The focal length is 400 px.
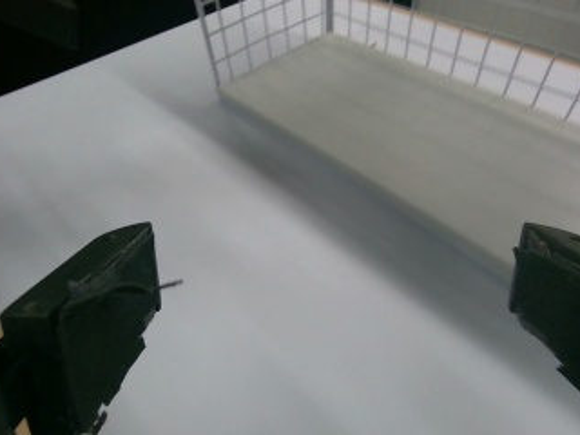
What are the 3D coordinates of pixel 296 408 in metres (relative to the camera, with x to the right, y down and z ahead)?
(0.003, 0.095, 0.196)

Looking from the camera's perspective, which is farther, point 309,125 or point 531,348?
point 309,125

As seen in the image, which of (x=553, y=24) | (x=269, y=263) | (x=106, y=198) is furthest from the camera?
(x=553, y=24)

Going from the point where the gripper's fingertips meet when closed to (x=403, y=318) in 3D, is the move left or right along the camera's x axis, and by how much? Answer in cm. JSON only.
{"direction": "right", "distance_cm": 5.2}

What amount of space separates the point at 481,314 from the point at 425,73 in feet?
0.78

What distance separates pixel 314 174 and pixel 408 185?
0.240 feet

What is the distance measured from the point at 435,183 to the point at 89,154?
0.29 m

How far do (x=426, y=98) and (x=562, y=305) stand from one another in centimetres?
29.3

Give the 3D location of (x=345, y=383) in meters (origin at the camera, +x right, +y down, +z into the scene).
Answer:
(0.029, 0.085, 0.201)

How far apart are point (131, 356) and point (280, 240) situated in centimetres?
19.0

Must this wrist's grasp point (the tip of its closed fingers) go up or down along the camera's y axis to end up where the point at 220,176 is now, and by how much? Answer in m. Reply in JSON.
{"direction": "up", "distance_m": 0.039}

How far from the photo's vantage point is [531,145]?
28.2 cm

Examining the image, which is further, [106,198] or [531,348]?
[106,198]

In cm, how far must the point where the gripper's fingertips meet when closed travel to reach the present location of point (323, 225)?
15.9

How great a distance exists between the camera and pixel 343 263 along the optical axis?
0.25 metres

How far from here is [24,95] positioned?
43.1cm

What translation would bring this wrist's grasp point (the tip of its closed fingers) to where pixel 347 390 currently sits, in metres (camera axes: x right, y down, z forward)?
(0.017, 0.081, 0.086)

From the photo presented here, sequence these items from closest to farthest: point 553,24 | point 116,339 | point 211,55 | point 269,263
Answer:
1. point 116,339
2. point 269,263
3. point 211,55
4. point 553,24

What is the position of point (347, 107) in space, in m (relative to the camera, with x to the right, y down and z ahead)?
(0.049, -0.094, 0.335)

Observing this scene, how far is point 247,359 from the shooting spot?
215mm

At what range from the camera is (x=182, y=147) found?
13.47 inches

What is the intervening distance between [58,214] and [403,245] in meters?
0.25

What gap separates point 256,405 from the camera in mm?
199

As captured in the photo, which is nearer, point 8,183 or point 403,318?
point 403,318

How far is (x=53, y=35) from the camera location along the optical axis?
0.681 ft

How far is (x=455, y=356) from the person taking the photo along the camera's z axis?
0.668 feet

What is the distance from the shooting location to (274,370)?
0.21 meters
